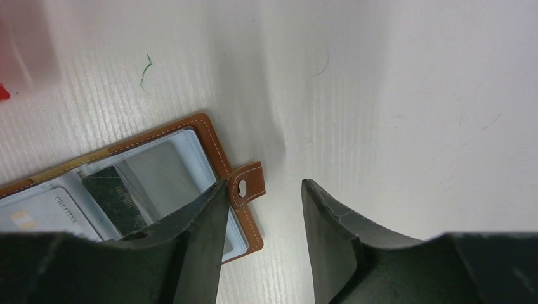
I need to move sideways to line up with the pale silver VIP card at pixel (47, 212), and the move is 11.9cm left.
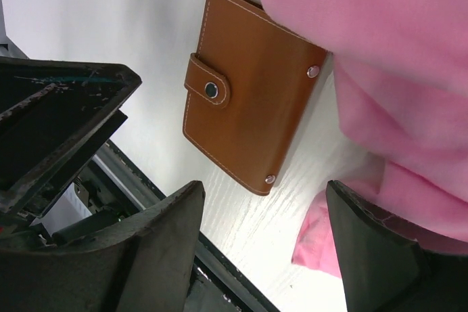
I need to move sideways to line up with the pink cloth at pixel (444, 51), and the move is 5.7cm right.
